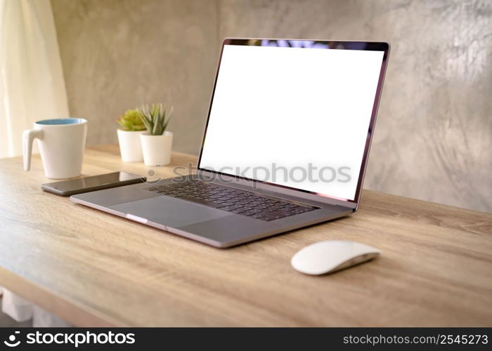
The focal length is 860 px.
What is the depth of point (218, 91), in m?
1.283
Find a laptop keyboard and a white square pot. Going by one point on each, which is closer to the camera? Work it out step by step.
Laptop keyboard: at (233, 199), depth ≈ 113.7 cm
White square pot: at (157, 149), depth ≈ 140.8 cm
Depths: 113.7 < 140.8
Answer: laptop keyboard
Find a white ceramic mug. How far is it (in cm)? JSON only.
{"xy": [57, 146], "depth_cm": 129.8}
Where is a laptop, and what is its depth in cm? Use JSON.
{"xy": [270, 145], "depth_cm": 119.9}
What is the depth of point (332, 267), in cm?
91.1
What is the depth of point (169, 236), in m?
1.022
